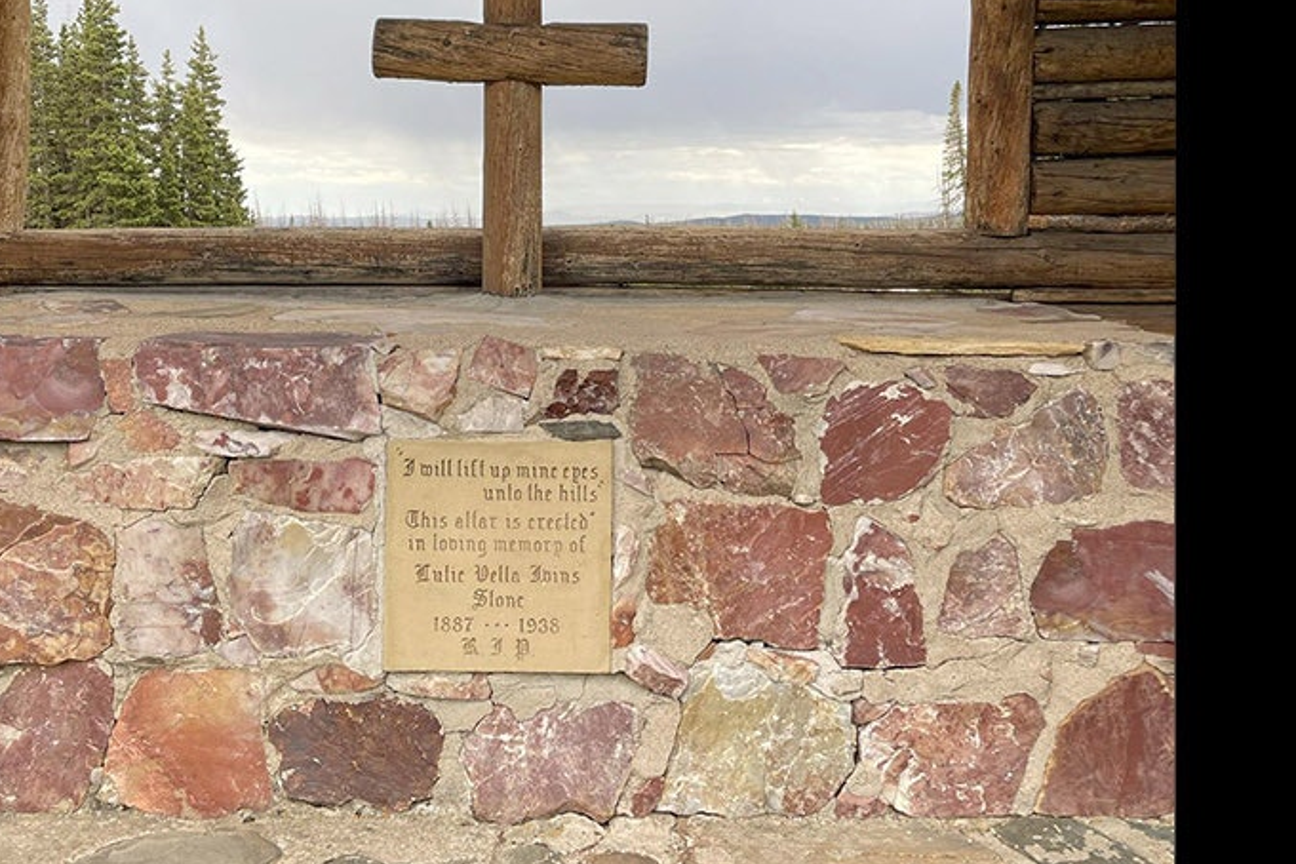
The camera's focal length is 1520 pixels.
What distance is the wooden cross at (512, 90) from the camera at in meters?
3.59 m

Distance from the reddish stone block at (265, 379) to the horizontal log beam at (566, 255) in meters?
1.15 m

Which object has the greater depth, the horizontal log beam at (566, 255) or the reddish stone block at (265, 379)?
the horizontal log beam

